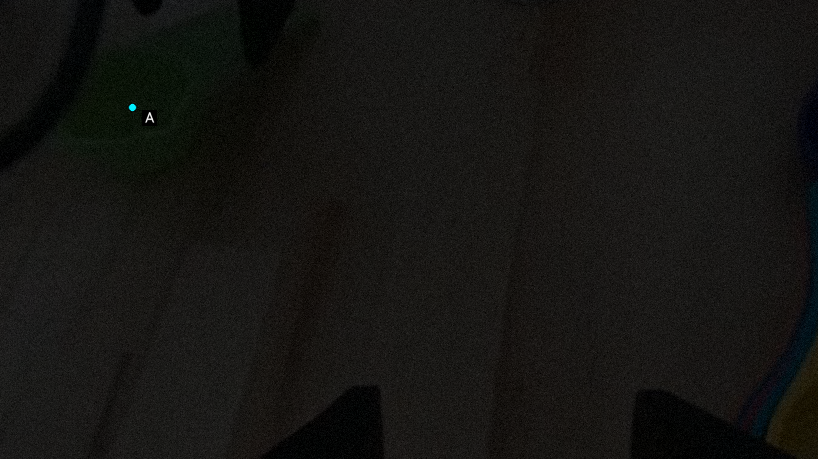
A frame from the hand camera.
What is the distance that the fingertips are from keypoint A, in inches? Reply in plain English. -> Keypoint A lies roughly 12.0in from the fingertips.
